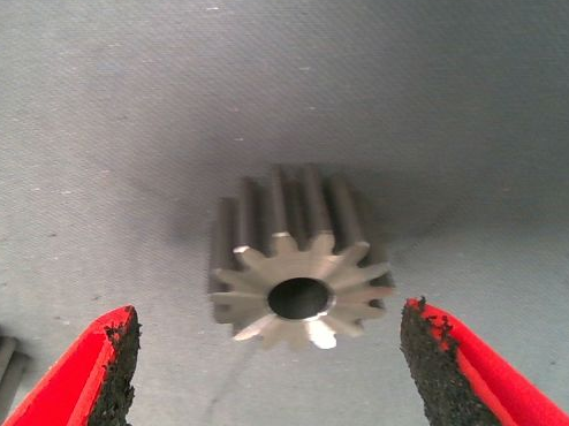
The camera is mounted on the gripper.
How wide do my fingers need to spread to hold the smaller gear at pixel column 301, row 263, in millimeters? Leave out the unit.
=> 38
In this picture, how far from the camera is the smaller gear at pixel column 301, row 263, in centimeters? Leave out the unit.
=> 9.2
